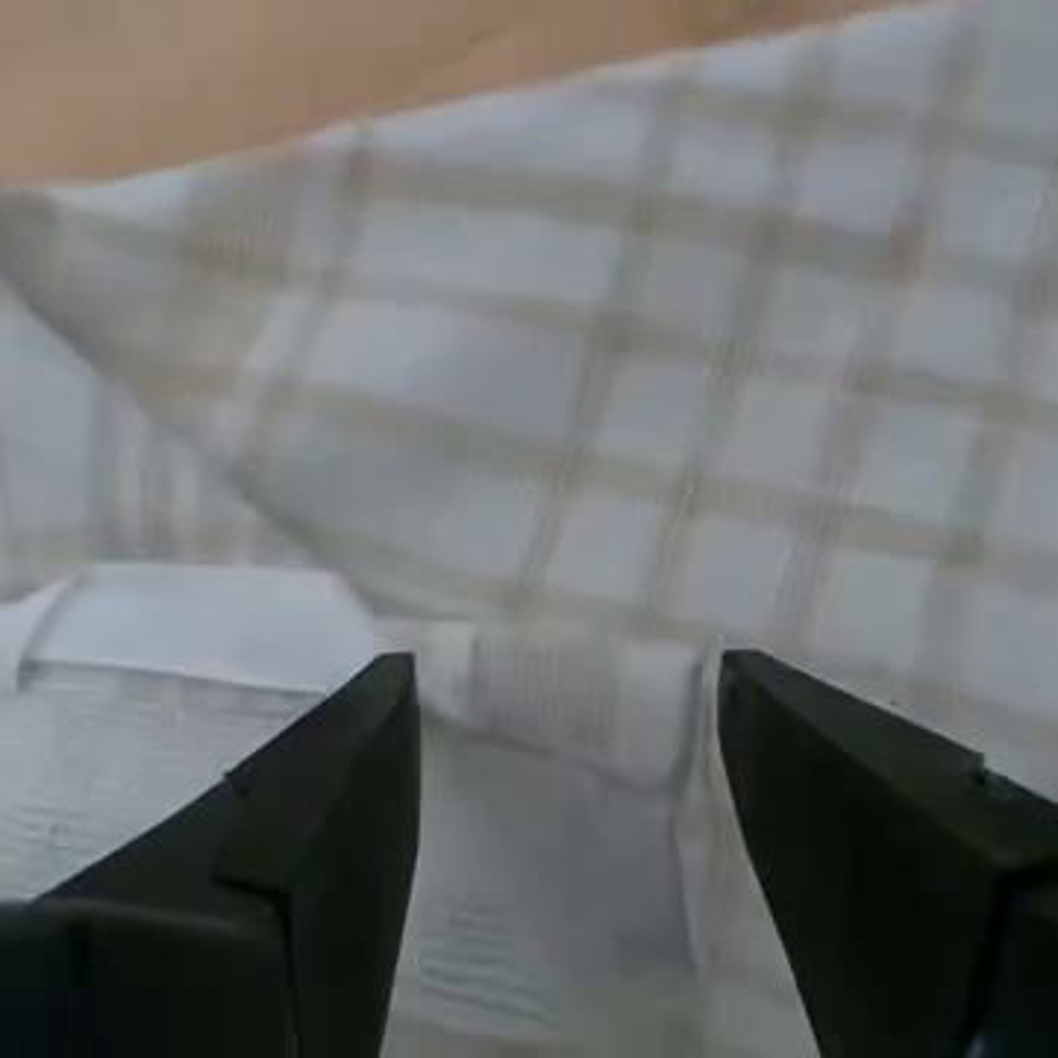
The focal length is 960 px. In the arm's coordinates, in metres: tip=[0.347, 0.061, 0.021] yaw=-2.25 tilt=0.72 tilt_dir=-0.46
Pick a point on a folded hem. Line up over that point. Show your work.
Folded hem: at (542, 683)
Going straight down, the gripper lands at: (582, 736)
Offset right in the picture ≈ -0.005 m
Offset up in the picture ≈ 0.008 m
Picture right, in the arm's axes = (cos(yaw), sin(yaw)) = (cos(-2.25), sin(-2.25)) = (-0.628, -0.778)
Picture up, in the arm's axes = (-sin(yaw), cos(yaw)) = (0.778, -0.628)
Move = offset right * picture right + offset up * picture up = -0.005 * (-0.628, -0.778) + 0.008 * (0.778, -0.628) = (0.009, -0.001) m
New position = tip + move = (0.347, 0.061) + (0.009, -0.001) = (0.356, 0.060) m
Distance to move = sqrt(0.009^2 + (-0.001)^2) = 0.009 m
Lined up before moving (within 0.02 m)? 0.009 < 0.02, so yes
